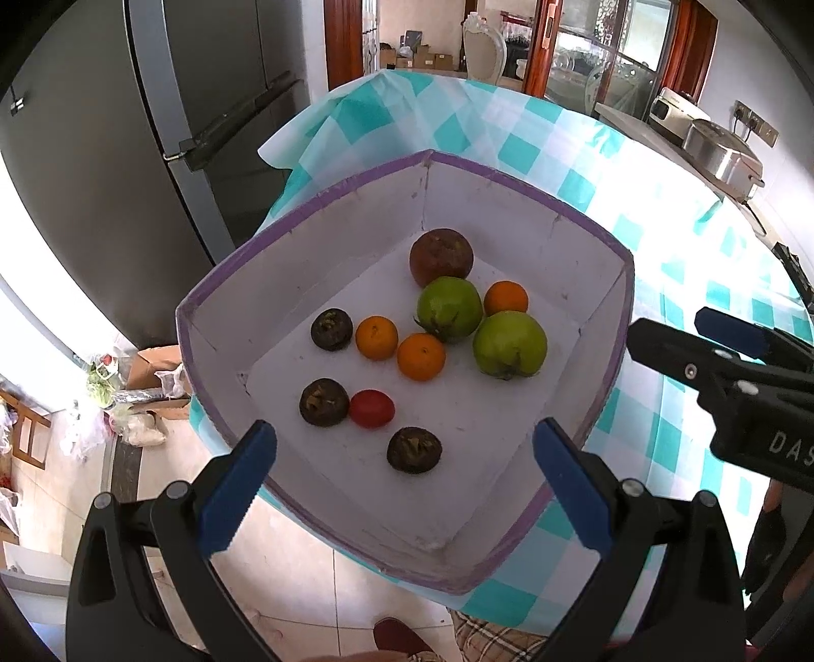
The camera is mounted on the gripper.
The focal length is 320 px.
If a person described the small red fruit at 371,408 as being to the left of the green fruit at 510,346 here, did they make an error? No.
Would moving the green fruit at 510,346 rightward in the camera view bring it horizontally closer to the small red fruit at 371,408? No.
